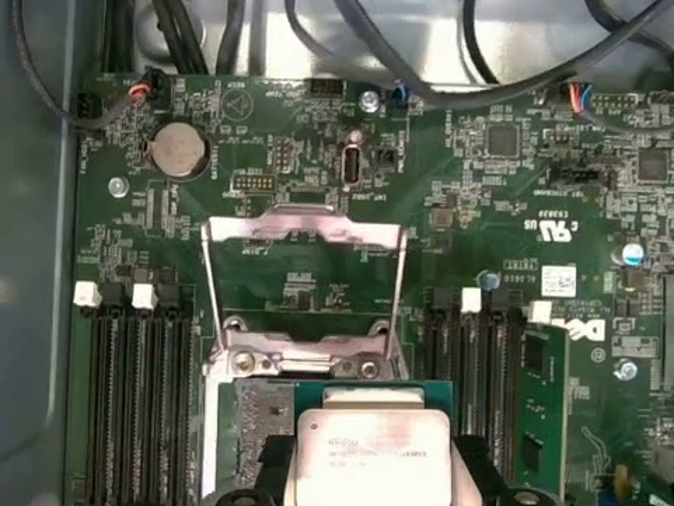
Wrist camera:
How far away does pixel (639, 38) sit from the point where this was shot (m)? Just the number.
0.203
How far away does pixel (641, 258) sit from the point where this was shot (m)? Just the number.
0.204
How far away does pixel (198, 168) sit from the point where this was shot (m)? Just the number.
0.209
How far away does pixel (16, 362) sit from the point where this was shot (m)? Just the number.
0.182
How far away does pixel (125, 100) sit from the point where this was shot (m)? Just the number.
0.191
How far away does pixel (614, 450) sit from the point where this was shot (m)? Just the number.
0.209
